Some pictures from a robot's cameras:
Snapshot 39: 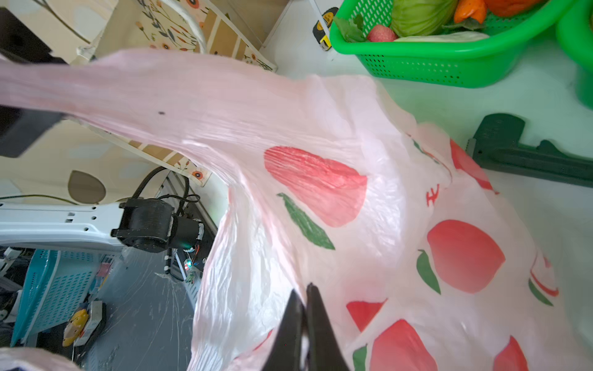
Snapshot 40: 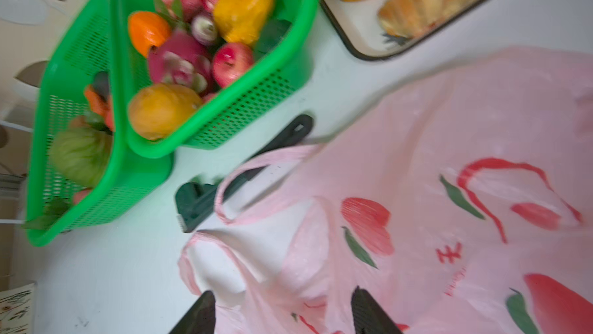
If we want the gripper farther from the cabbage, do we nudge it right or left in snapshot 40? right
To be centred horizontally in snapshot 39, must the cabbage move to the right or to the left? left
